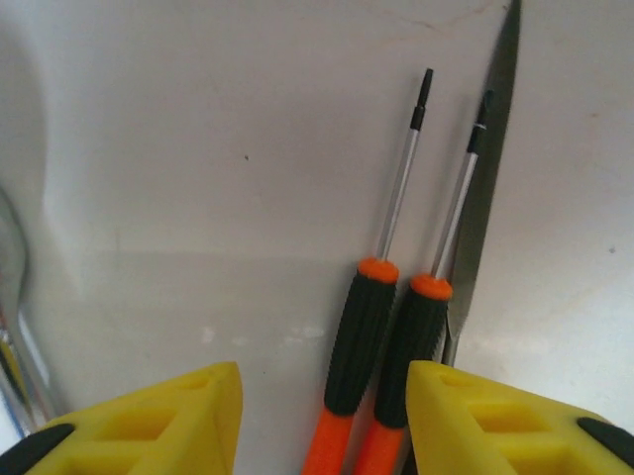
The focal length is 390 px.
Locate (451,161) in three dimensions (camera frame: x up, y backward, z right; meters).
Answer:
(0.020, -0.105, 0.036)

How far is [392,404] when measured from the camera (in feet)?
0.366

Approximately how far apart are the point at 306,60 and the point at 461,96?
0.041 meters

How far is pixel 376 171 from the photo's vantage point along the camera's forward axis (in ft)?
0.344

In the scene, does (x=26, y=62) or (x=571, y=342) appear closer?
(x=26, y=62)

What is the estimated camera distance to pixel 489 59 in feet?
0.324

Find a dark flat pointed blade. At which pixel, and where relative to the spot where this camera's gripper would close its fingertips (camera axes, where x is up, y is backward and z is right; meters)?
[492, 168], offset (0.053, -0.010, 0.045)

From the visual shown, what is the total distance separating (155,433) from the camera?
73 mm

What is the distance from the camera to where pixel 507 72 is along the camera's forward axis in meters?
0.099

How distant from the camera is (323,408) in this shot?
0.382 ft

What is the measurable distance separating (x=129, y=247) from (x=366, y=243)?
6.6cm

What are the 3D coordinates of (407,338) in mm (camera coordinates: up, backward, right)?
(-28, -107, 25)

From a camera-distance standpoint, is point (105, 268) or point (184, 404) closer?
point (184, 404)

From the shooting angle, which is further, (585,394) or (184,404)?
(585,394)

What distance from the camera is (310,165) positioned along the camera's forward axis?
104mm

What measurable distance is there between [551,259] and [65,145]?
0.138m

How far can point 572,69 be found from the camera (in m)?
0.100

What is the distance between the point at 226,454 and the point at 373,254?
6.1cm
